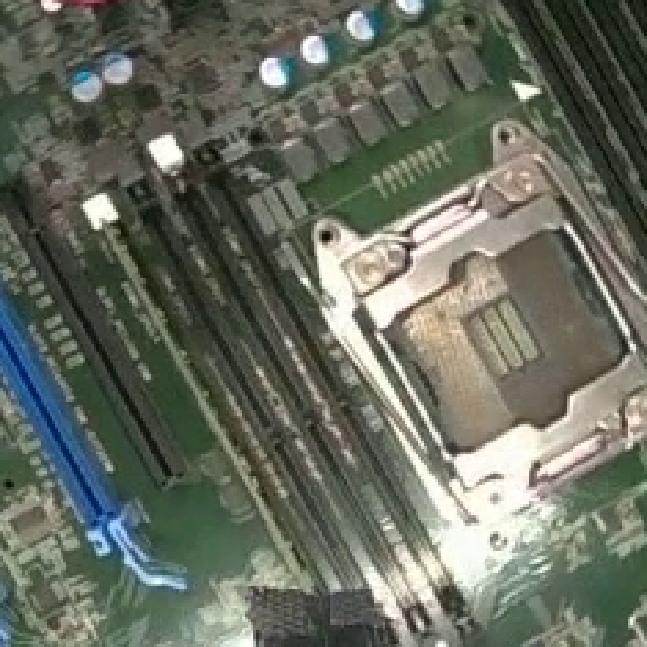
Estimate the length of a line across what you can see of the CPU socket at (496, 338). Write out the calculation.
Actual size ~ 7.6 cm
Edge pixels: (389, 408), (621, 259)
Size in the image = sqrt((621 - 389)**2 + (408 - 259)**2) = 276 px
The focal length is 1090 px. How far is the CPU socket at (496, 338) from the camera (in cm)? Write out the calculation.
Distance = focal length * actual size / size in the image = 1090 * 7.6 / 276 = 30.0 cm
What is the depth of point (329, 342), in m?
0.293
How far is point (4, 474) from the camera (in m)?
0.291
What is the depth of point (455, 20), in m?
0.299
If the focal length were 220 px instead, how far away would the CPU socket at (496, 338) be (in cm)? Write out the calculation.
Distance = focal length * actual size / size in the image = 220 * 7.6 / 276 = 6.1 cm
